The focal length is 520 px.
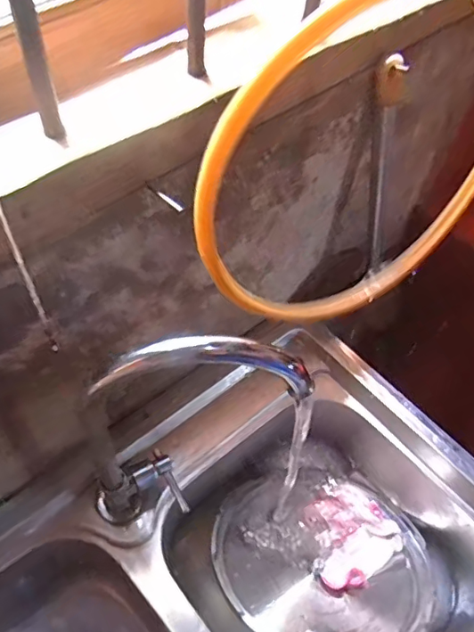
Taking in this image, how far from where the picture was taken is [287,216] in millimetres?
556

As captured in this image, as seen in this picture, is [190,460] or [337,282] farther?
[337,282]

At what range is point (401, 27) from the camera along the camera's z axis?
48.1cm

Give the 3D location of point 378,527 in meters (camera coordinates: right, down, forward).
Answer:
(0.185, 0.277, 0.665)

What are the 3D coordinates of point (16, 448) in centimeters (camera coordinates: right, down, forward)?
(-21.0, 12.7, 48.5)

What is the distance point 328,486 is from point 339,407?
0.120 meters

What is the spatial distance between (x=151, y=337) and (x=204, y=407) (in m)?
0.131

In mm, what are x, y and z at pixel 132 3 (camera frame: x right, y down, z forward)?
(-76, -226, 402)

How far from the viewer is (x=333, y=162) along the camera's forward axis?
54.7 cm

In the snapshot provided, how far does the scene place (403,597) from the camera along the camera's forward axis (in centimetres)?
61.6

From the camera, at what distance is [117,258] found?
16.29 inches

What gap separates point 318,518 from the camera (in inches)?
26.46

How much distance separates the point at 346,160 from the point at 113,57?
0.256m

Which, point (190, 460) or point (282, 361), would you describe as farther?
point (190, 460)

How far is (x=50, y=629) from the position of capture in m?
0.607

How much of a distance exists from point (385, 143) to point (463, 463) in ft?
1.198

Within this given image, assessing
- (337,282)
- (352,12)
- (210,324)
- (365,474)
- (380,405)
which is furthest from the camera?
(337,282)

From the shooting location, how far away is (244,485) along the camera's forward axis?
677 mm

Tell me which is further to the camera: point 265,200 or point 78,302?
point 265,200

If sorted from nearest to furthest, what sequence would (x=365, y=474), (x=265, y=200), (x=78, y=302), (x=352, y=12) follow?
1. (x=352, y=12)
2. (x=78, y=302)
3. (x=265, y=200)
4. (x=365, y=474)

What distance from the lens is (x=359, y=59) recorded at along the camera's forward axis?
0.463 m

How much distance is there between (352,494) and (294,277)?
0.980 feet

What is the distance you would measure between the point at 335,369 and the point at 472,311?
0.304 meters
